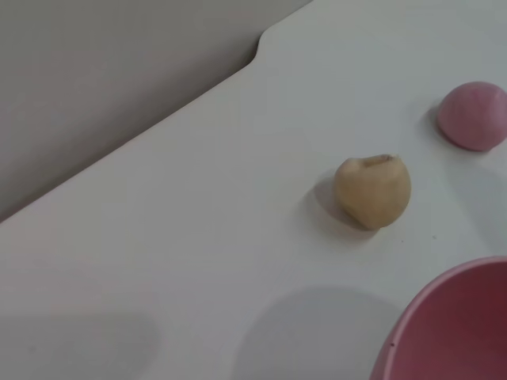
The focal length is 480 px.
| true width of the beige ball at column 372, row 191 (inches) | 2.2 |
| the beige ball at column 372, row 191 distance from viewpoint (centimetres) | 34.6 |
